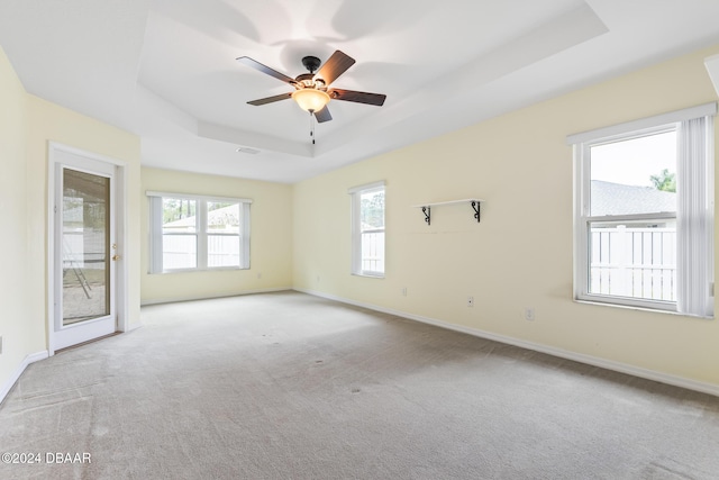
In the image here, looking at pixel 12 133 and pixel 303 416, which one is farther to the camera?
pixel 12 133

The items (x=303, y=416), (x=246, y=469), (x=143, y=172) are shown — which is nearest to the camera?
(x=246, y=469)

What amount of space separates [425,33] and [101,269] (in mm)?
4177

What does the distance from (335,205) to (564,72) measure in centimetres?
417

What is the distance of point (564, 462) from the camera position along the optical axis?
168 cm

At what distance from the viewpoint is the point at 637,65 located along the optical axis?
262 cm

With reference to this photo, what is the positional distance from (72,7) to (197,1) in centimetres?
68

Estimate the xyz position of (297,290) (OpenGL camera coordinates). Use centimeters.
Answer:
(-138, -112, -736)

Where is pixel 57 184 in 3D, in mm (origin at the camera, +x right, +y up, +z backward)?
(-3010, 549, -3320)

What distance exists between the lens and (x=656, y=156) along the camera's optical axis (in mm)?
2707

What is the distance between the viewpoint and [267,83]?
3.30 meters

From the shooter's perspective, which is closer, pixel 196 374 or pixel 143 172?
pixel 196 374

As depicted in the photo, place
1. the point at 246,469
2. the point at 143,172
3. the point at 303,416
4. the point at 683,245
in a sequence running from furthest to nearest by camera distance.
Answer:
the point at 143,172
the point at 683,245
the point at 303,416
the point at 246,469

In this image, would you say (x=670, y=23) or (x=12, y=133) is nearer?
(x=670, y=23)

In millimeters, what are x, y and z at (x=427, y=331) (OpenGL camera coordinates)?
(832, -1114, -4074)

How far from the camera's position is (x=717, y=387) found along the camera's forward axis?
7.66ft

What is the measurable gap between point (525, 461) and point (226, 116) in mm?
4365

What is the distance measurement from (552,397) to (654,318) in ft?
3.66

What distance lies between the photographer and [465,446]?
71.1 inches

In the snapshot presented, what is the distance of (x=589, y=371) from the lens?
278 cm

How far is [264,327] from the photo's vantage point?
4.24 meters

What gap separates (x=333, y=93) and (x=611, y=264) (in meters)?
2.88

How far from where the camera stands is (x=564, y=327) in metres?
3.12
